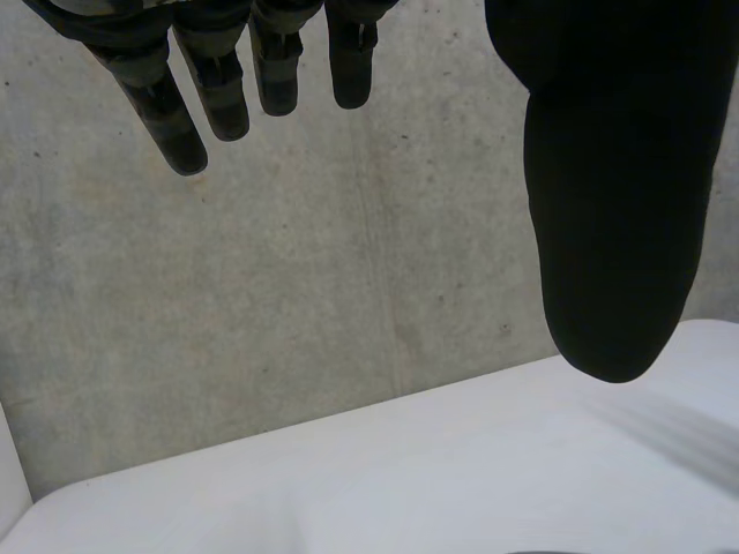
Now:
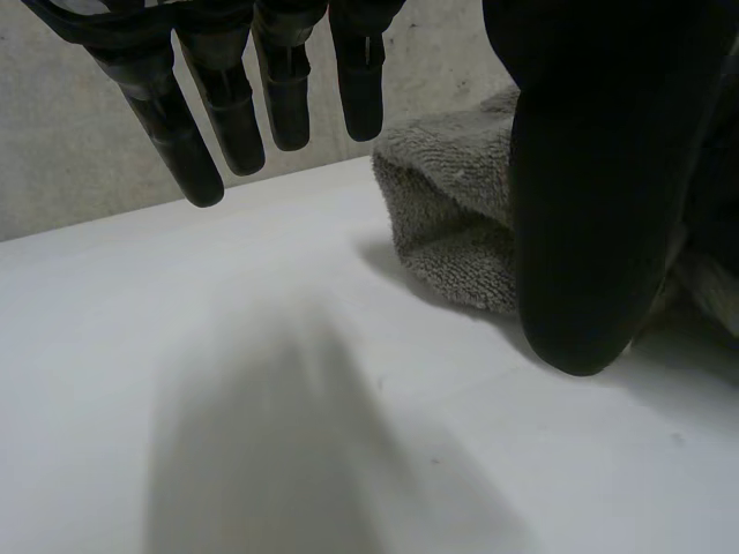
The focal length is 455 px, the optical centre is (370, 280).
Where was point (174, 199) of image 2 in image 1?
[250, 434]
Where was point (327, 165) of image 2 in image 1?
[383, 402]
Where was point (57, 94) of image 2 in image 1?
[170, 356]
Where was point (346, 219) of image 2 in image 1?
[400, 508]
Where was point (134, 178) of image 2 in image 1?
[219, 418]
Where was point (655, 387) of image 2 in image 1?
out of view
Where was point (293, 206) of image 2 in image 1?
[354, 471]
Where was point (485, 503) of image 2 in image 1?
out of view
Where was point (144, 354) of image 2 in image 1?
out of view
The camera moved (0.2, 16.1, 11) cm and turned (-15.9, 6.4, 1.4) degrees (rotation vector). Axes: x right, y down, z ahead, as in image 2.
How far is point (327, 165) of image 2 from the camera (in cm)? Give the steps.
Same point in image 1: (383, 402)
Lens distortion: small
With the camera's turn undone = (383, 402) rotated by (15.9, -6.4, -1.4) degrees = (334, 273)
Parallax in y = 273 - 165 = 108 px
Pixels from centre = 273 - 280 = -7 px
Depth = (focal length · move down - pixels from centre · move ahead) / parallax = (455 · 16.1 - (-7) · 11) / 108 = (7325.5 - (-77)) / 108 = 7402.5 / 108 = 68.5 cm
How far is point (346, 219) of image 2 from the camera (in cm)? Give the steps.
Same point in image 1: (400, 508)
Lens distortion: small
With the camera's turn undone = (400, 508) rotated by (15.9, -6.4, -1.4) degrees = (352, 366)
Parallax in y = 366 - 219 = 147 px
Pixels from centre = 366 - 280 = 86 px
Depth = (focal length · move down - pixels from centre · move ahead) / parallax = (455 · 16.1 - 86 · 11) / 147 = (7325.5 - 946) / 147 = 6379.5 / 147 = 43.4 cm
